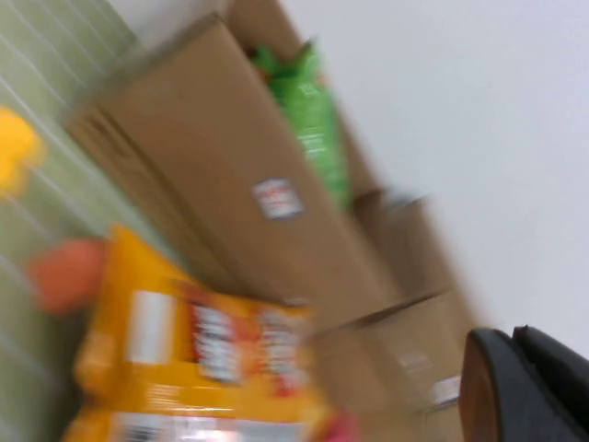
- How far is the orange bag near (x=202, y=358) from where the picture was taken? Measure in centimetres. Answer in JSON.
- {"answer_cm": 34.3}
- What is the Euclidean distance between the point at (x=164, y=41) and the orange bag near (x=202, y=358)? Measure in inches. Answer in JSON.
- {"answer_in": 9.2}
